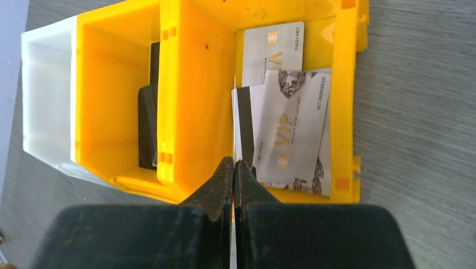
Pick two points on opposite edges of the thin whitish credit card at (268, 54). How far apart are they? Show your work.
Real span ≈ 5.2 cm
Opposite edges: (243, 58), (302, 49)
Span in pixels = √((302 - 243)² + (58 - 49)²) = 60 px
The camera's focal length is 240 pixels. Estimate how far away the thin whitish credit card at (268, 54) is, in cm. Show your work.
Depth = focal length · real span / span in pixels = 240 · 5.2 / 60 = 20.8 cm
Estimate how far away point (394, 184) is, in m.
0.17
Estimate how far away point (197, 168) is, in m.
0.19
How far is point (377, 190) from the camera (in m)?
0.18
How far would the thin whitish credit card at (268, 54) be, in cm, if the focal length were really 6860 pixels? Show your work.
Depth = focal length · real span / span in pixels = 6860 · 5.2 / 60 = 594.5 cm
